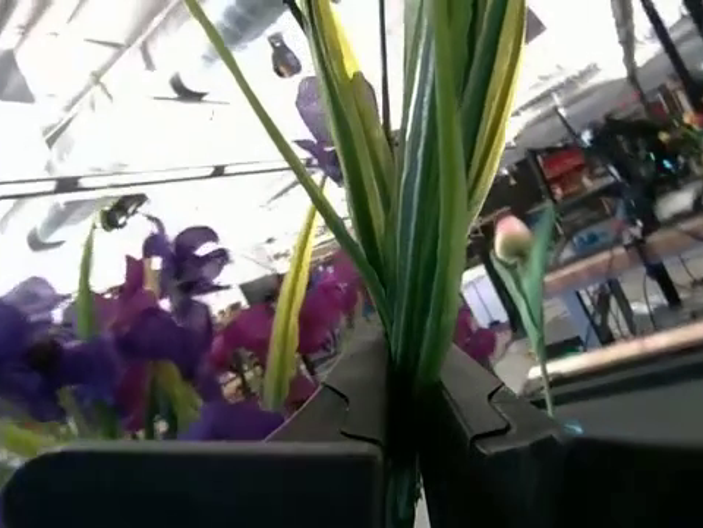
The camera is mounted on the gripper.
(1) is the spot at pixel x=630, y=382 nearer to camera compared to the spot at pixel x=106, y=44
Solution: Yes
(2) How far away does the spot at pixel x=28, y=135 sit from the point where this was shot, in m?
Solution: Approx. 3.09 m
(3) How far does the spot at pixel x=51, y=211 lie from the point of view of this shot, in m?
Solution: Approx. 3.28 m
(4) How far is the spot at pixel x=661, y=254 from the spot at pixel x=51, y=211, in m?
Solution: Approx. 3.56 m
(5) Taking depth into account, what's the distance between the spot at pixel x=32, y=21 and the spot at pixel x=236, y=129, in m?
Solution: Approx. 1.36 m
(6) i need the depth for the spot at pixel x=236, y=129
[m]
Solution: Approx. 3.61 m
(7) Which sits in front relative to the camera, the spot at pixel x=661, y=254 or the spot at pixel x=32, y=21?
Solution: The spot at pixel x=661, y=254
